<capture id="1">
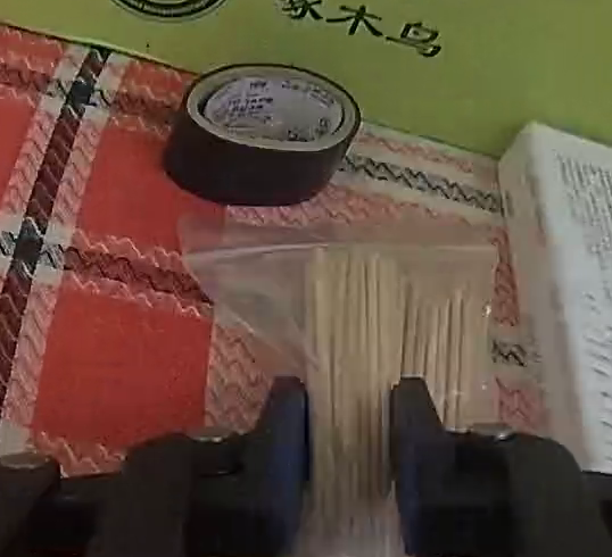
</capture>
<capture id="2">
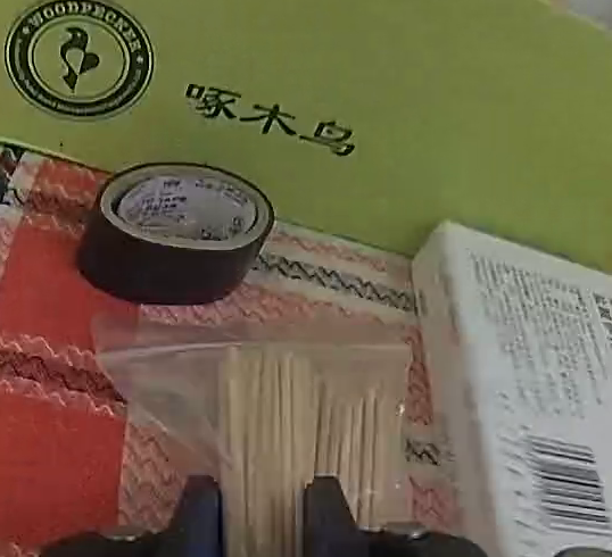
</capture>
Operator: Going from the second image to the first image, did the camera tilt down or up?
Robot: Down.
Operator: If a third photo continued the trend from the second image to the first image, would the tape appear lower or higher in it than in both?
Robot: Higher.
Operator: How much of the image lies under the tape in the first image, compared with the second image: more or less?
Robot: More.
